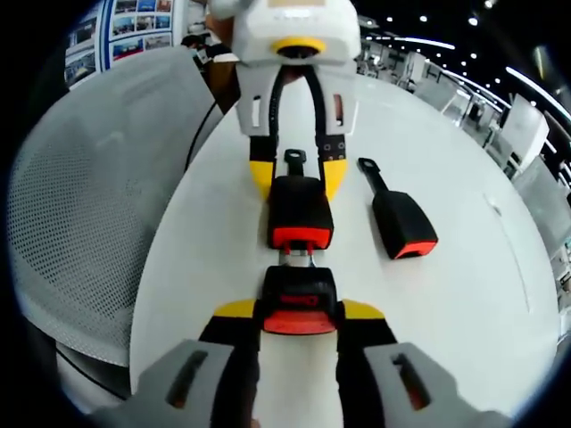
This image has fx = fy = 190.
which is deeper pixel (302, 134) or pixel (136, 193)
pixel (302, 134)
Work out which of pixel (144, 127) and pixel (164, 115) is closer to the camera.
pixel (144, 127)
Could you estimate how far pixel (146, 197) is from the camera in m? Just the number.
0.169
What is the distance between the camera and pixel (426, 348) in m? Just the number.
0.102
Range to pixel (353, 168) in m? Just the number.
0.238
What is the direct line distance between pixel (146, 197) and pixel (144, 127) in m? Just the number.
0.088
